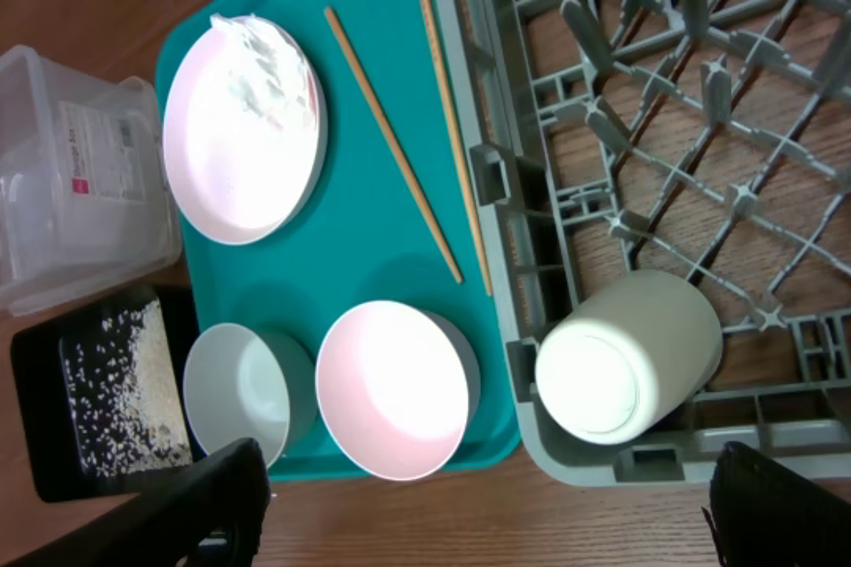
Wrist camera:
Find the true width of the white cup at <629, 355>. Use metres. Format: JSON Answer: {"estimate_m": 0.06}
Do you think the chopstick at <426, 210> or the white cup at <629, 355> is closer to the camera? Format: JSON Answer: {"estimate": "white cup"}
